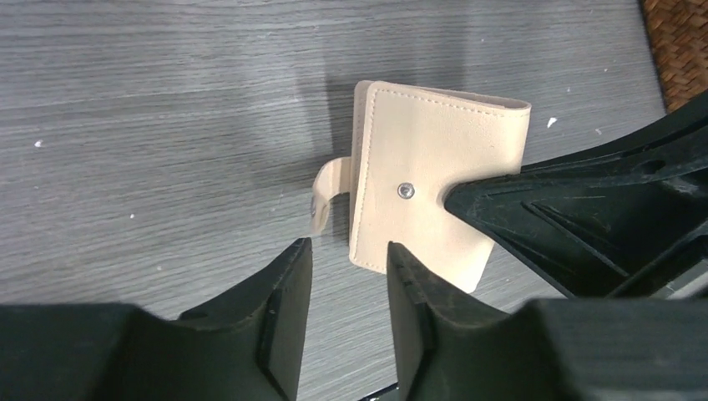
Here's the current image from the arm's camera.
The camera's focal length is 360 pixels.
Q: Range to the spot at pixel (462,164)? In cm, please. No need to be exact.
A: 16 cm
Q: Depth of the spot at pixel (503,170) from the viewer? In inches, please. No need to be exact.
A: 6 in
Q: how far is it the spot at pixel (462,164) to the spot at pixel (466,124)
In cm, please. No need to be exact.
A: 2 cm
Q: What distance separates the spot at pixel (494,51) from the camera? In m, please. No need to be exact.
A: 0.24 m
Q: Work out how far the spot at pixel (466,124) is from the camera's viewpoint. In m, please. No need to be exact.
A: 0.16 m
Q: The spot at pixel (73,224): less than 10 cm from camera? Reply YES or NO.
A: NO
